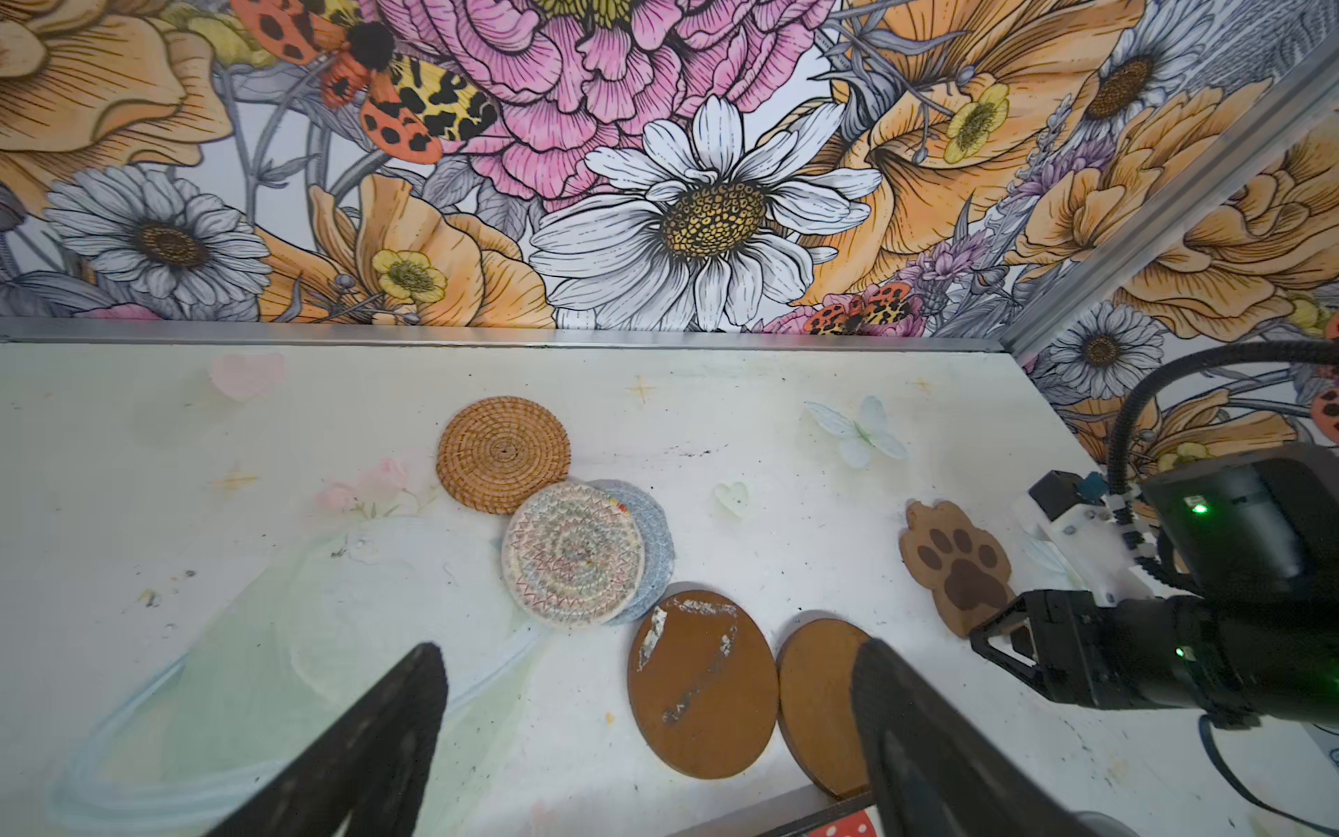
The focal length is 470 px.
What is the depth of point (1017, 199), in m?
0.522
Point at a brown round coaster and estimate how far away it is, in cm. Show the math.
Pixel: (699, 660)
Edges: (628, 684), (777, 684)
Span in pixels = 777 - 628 = 149 px
Real span ~ 11.0 cm
Depth = focal length * real span / span in pixels = 470 * 11.0 / 149 = 34.7 cm
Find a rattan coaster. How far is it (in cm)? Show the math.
Pixel: (574, 559)
Edges: (505, 534), (641, 577)
Span in pixels = sqrt((641 - 505)**2 + (577 - 534)**2) = 143 px
Real span ~ 10.6 cm
Depth = focal length * real span / span in pixels = 470 * 10.6 / 143 = 34.8 cm
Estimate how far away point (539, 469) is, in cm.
39.9
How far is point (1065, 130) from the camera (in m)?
0.465
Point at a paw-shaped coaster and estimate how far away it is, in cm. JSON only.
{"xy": [955, 559], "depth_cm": 44.3}
